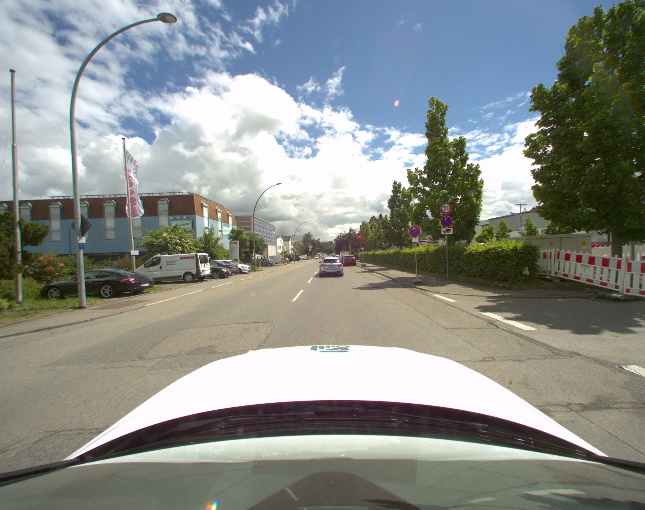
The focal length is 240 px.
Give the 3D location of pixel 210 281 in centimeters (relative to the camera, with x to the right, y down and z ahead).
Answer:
(-841, 200, 1743)

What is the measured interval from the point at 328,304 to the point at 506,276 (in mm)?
7084

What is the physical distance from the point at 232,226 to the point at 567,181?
4733 centimetres

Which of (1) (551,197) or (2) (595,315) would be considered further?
(1) (551,197)

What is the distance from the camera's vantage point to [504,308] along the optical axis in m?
6.50

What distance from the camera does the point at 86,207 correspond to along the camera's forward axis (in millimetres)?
33880

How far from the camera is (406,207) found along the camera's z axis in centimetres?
2344

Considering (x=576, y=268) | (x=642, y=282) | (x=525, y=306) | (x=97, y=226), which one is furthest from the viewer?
(x=97, y=226)

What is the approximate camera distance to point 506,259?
9.21m

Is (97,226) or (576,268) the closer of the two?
(576,268)

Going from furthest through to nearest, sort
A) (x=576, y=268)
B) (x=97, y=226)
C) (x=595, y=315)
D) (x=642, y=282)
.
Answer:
(x=97, y=226) → (x=576, y=268) → (x=642, y=282) → (x=595, y=315)

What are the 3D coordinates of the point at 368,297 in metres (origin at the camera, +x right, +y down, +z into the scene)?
(1.48, 1.57, 8.66)

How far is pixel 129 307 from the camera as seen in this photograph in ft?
27.8

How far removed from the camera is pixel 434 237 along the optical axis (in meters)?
15.1

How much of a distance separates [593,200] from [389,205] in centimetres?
1700

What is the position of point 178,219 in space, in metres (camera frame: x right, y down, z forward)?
(-20.69, -4.76, 33.70)

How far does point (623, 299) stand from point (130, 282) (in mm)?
17435

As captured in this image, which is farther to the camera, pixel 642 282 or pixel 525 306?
pixel 642 282

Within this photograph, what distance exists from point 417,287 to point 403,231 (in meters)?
14.5

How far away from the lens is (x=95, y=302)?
9.34 meters

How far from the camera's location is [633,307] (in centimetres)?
568

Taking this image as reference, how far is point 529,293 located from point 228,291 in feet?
39.6

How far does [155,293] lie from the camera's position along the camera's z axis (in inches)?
472
